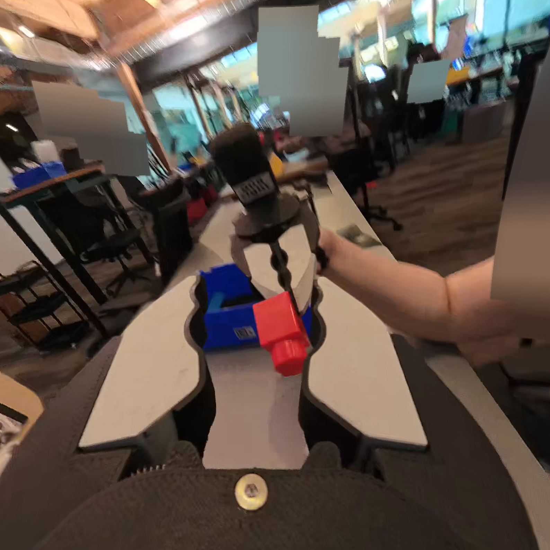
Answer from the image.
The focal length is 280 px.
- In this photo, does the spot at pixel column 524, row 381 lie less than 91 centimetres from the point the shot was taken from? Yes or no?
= yes
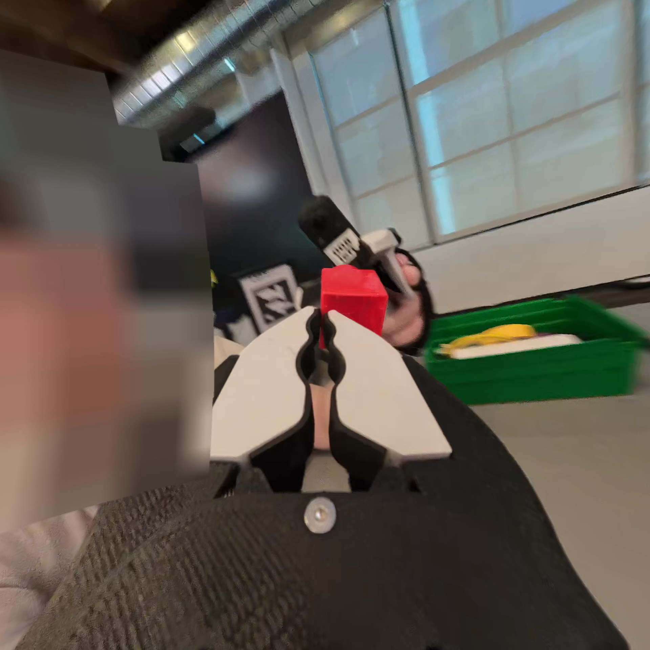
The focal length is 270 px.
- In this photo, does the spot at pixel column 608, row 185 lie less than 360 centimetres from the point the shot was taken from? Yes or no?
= yes
